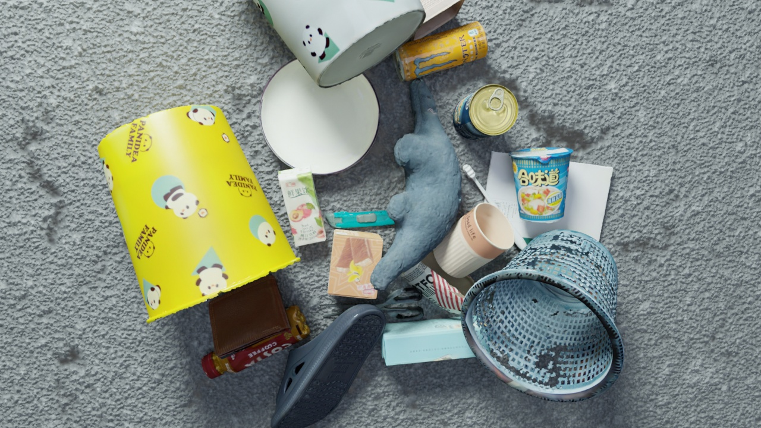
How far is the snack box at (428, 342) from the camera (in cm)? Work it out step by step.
Opposite edges: (381, 345), (465, 337)
True span across the view ≈ 13.8 cm
Apparent span = sqrt((465 - 381)^2 + (345 - 337)^2) = 84 px
Focal length ≈ 550 px
Depth = focal length * true span / apparent span = 550 * 13.8 / 84 = 90.4 cm
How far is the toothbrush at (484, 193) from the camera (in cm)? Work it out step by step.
Opposite edges: (464, 164), (523, 247)
True span across the view ≈ 17.0 cm
Apparent span = sqrt((523 - 464)^2 + (247 - 164)^2) = 102 px
Depth = focal length * true span / apparent span = 550 * 17.0 / 102 = 91.7 cm
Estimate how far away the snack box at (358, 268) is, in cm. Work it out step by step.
Opposite edges: (360, 231), (352, 297)
True span across the view ≈ 10.7 cm
Apparent span = sqrt((360 - 352)^2 + (297 - 231)^2) = 66 px
Depth = focal length * true span / apparent span = 550 * 10.7 / 66 = 89.2 cm
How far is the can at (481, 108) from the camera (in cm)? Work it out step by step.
Opposite edges: (453, 111), (518, 111)
True span across the view ≈ 10.2 cm
Apparent span = 518 - 453 = 65 px
Depth = focal length * true span / apparent span = 550 * 10.2 / 65 = 86.3 cm
